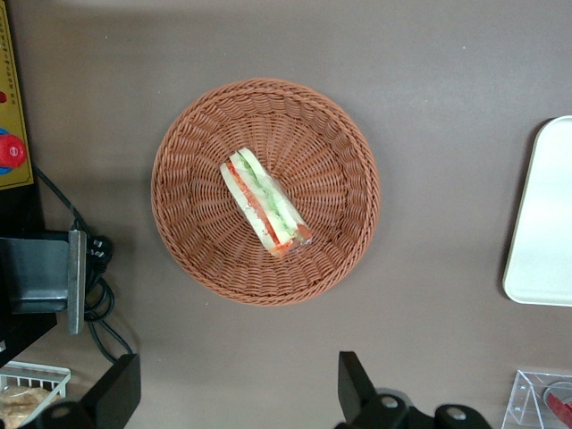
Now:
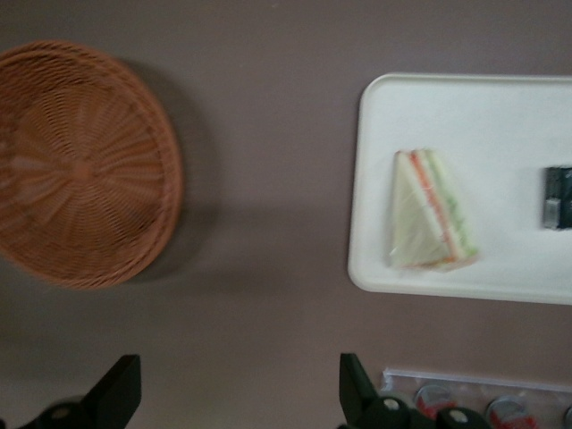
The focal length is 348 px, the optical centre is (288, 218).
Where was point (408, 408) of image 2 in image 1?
on the gripper
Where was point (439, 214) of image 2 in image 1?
out of view
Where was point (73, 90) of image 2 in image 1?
[267, 117]
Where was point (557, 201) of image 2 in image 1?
out of view
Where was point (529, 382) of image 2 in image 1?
out of view
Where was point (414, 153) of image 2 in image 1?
out of view
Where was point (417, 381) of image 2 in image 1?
[547, 378]
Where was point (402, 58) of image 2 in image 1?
out of view
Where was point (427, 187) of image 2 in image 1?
out of view
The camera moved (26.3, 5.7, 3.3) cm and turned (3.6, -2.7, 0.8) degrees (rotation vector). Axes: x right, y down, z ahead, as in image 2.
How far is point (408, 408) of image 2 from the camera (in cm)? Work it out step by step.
Match in image 1: it moves with the camera, so can't triangulate
Estimated depth ≈ 10.3 cm
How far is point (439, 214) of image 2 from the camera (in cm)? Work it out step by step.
Match in image 1: out of view, so can't triangulate
Estimated depth ≈ 43.2 cm
